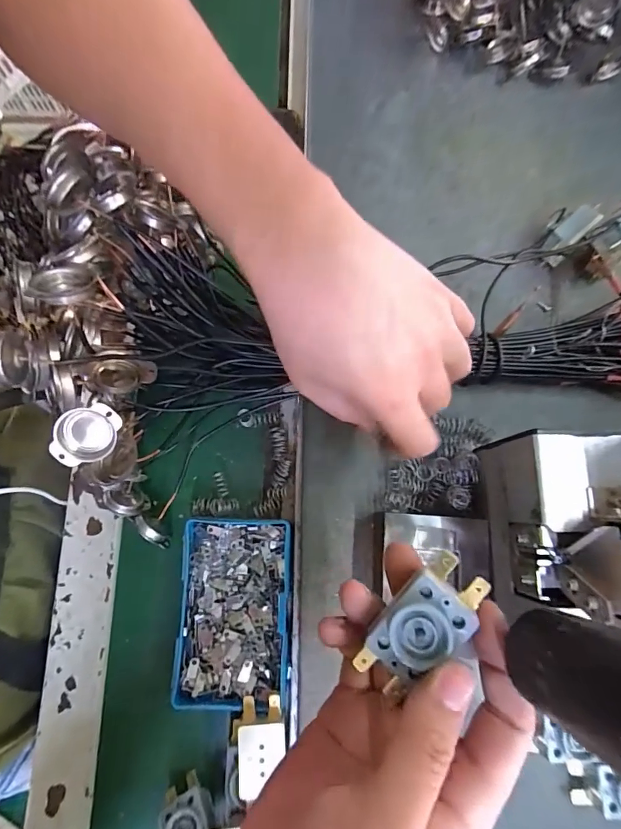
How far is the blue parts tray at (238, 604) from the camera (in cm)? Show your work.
Endpoints: (236, 520), (230, 712)
Physical size ≈ 12.9 cm
Size in pixels = √((236 - 230)² + (712 - 520)²) = 192 px
Focal length ≈ 430 px
Distance = focal length × physical size / size in pixels = 430 × 12.9 / 192 = 28.9 cm
